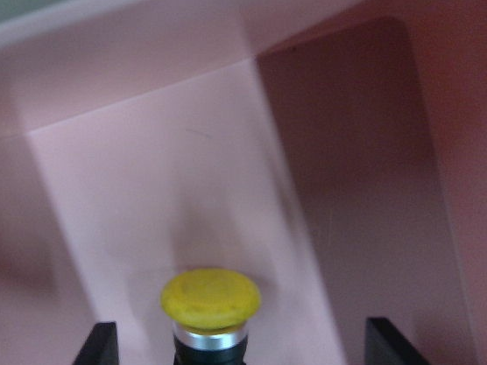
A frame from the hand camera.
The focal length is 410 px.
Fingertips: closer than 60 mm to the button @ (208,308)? yes
